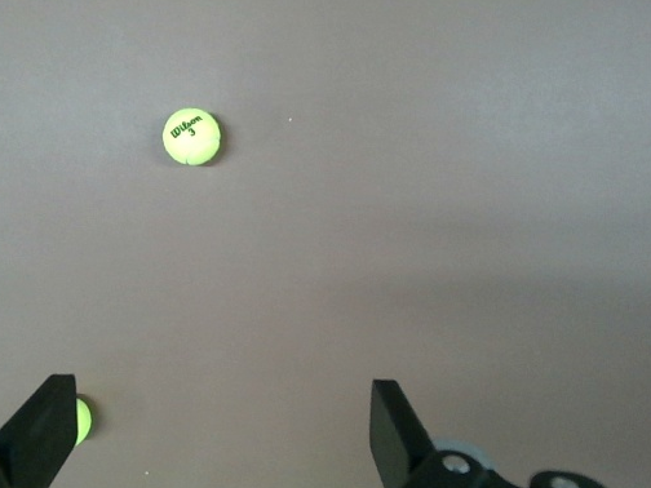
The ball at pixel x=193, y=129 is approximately 6.8 cm in width.
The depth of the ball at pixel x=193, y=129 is 58.5 cm.
